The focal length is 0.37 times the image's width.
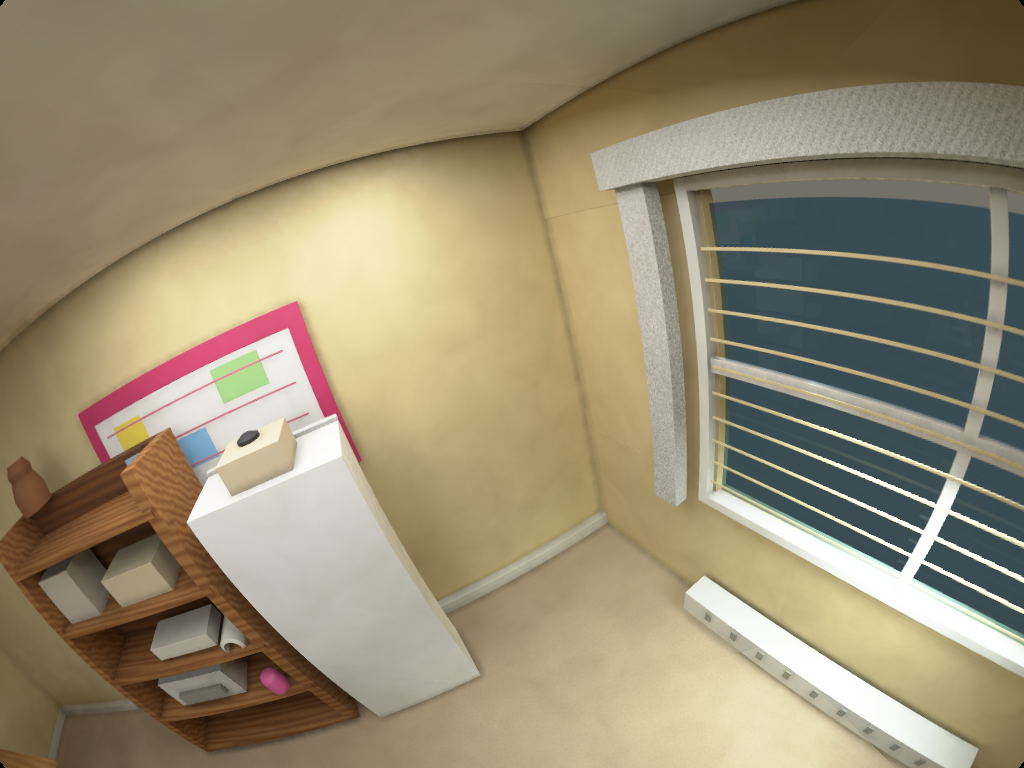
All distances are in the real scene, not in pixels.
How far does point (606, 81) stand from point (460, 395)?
164.4cm

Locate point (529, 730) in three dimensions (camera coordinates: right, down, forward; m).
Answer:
(0.089, 1.757, 1.382)

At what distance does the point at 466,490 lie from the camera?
214.7 cm

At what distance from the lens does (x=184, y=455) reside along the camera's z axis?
4.209 ft

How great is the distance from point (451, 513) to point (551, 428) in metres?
0.788

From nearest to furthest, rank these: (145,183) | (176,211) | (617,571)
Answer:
(145,183), (176,211), (617,571)

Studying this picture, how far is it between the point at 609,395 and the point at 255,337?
72.15 inches

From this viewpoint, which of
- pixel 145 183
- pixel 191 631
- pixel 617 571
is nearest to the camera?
pixel 145 183

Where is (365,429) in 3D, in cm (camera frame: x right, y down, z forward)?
(-72.7, 22.6, 180.0)

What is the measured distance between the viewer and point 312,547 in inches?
46.53

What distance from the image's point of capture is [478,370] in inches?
78.97

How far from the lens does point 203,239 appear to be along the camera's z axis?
4.037 ft

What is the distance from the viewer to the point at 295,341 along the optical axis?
1528mm

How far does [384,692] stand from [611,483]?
1.910m

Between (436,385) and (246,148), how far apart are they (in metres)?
1.390

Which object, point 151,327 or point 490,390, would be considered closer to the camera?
point 151,327

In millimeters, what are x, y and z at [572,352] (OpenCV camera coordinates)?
(359, -187, 2252)

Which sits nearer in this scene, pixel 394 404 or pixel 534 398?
pixel 394 404

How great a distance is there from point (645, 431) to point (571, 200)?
1.230 m

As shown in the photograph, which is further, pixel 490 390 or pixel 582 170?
pixel 490 390

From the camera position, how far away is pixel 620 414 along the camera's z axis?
2.068 metres

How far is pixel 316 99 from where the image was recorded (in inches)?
30.58

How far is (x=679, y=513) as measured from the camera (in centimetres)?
187.3
